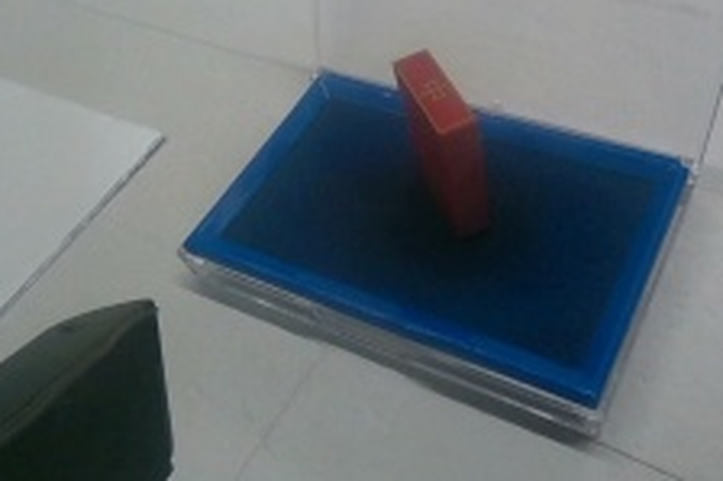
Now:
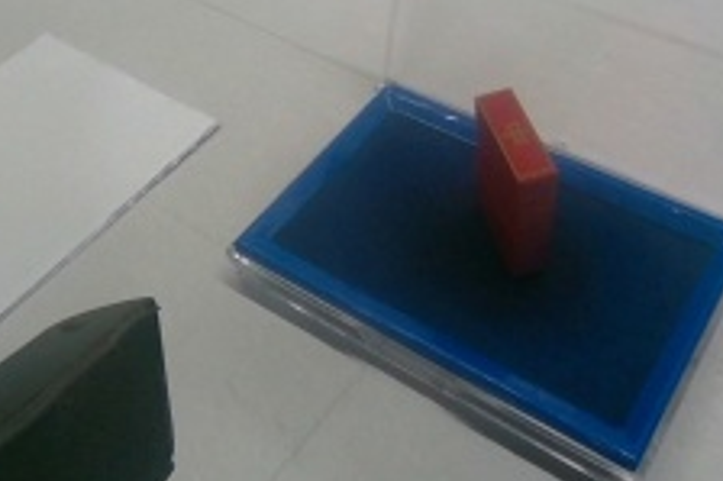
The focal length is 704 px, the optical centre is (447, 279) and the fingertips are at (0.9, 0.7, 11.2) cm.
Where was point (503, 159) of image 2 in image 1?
[424, 117]
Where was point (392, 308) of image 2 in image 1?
[344, 285]
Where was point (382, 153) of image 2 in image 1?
[322, 139]
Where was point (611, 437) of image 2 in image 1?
[569, 378]
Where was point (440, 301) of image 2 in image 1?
[390, 272]
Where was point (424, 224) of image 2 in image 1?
[368, 200]
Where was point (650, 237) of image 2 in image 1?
[590, 181]
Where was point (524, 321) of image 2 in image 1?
[474, 279]
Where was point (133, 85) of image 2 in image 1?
[78, 111]
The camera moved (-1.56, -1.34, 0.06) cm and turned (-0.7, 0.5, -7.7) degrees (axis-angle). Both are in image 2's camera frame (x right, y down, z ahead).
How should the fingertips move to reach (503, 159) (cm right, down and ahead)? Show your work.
Match in image 1: (424, 117)
Lens distortion: small
Without the rotation = (424, 117) rotated by (0.7, -0.5, 7.7) degrees = (440, 106)
Shift in x = 440 - 503 = -63 px
Pixels from centre = 440 - 447 = -7 px
Depth = (focal length · move right - pixels from centre · move ahead) / shift = (704 · (-1.56) - (-7) · 0.06) / (-63) = (-1098.24 - (-0.42)) / (-63) = -1097.82 / (-63) = 17.4 cm
Right of the camera = (x - centre x) · depth / focal length = (503 - 447) · 17.4 / 704 = 1.4 cm
Down from the camera = (y - centre y) · depth / focal length = (159 - 279) · 17.4 / 704 = -3.0 cm
Offset = (right, down, depth) - fingertips = (1.4, -3.0, 17.4) - (0.9, 0.7, 11.2) = (0.5, -3.7, 6.2) cm
Would closing now pinch that exact spot? no
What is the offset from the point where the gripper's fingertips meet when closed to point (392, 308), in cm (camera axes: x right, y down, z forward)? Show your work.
Match in image 1: (344, 285)
Lens distortion: small
Without the rotation = (344, 285) rotated by (0.7, -0.5, 7.7) degrees = (338, 262)
Shift in x = 338 - 392 = -54 px
Pixels from centre = 338 - 447 = -109 px
Depth = (focal length · move right - pixels from centre · move ahead) / shift = (704 · (-1.56) - (-109) · 0.06) / (-54) = (-1098.24 - (-6.54)) / (-54) = -1091.7 / (-54) = 20.2 cm
Right of the camera = (x - centre x) · depth / focal length = (392 - 447) · 20.2 / 704 = -1.6 cm
Down from the camera = (y - centre y) · depth / focal length = (308 - 279) · 20.2 / 704 = 0.8 cm
Offset = (right, down, depth) - fingertips = (-1.6, 0.8, 20.2) - (0.9, 0.7, 11.2) = (-2.5, 0.1, 9.0) cm
Would closing now pinch that exact spot? no
